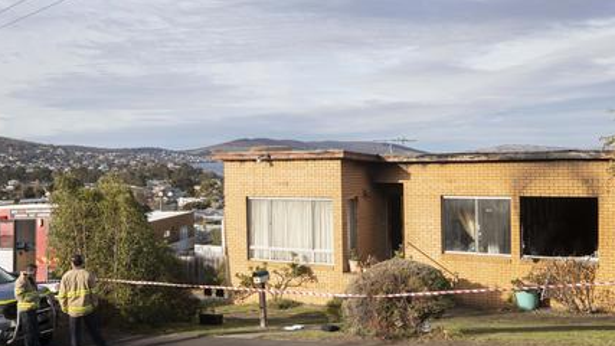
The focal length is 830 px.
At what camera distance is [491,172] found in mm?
18111

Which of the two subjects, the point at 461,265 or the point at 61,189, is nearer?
the point at 61,189

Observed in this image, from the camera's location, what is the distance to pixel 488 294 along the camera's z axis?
59.1 feet

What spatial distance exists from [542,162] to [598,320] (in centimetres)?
357

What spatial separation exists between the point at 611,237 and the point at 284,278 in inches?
284

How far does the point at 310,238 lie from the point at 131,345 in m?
6.71

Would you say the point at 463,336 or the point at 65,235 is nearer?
the point at 463,336

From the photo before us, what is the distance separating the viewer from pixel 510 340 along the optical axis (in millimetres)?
11889

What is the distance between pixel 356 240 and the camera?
19564mm

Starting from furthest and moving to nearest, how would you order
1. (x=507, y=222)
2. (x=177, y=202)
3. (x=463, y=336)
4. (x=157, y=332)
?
(x=177, y=202) → (x=507, y=222) → (x=157, y=332) → (x=463, y=336)

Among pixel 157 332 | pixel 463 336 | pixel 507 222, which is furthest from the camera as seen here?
pixel 507 222

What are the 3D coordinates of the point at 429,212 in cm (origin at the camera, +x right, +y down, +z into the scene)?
(275, 89, 1883)

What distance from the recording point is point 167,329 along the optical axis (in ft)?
48.9

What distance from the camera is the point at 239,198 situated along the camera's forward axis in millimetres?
20426

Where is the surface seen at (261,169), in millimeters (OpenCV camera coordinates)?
(-1125, -88, 20170)

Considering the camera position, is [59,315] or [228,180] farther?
[228,180]

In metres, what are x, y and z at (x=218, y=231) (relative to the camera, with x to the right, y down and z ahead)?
(-5.07, 3.30, 46.96)

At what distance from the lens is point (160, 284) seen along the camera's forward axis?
1484 centimetres

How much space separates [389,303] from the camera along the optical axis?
1244cm

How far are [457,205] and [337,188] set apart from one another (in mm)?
2687

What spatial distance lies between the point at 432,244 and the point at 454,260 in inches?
23.0

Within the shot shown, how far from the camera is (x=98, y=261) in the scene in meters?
14.7

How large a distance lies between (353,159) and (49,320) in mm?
8096
